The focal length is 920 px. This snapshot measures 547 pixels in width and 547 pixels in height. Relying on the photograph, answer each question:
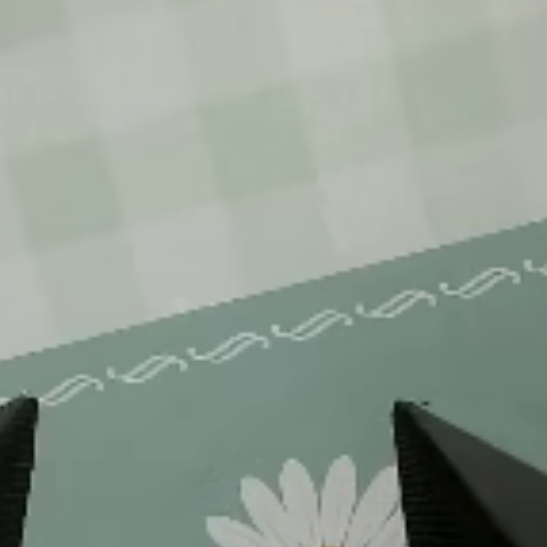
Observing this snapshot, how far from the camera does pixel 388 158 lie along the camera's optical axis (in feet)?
1.17

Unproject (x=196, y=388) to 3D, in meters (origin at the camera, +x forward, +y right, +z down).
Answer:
(0.366, -0.031, 0.046)

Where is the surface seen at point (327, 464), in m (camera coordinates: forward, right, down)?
(0.374, 0.022, 0.078)

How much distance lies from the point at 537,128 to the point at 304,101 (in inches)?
3.56

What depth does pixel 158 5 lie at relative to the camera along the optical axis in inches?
13.49

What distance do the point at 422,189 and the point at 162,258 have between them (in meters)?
0.10

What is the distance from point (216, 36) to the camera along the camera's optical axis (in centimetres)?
34.6

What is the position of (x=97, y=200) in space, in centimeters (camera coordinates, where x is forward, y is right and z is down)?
(35.2, -6.8, -2.8)

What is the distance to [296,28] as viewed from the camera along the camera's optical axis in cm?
34.7

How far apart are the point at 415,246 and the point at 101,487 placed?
0.521ft

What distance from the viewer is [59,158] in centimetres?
34.9

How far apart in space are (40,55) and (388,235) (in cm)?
14.9

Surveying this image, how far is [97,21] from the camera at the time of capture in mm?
342

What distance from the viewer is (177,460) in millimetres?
369

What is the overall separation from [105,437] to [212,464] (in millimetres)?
45

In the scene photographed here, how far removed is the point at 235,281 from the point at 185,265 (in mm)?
20

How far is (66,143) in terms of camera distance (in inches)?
13.70

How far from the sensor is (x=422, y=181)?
1.180 ft
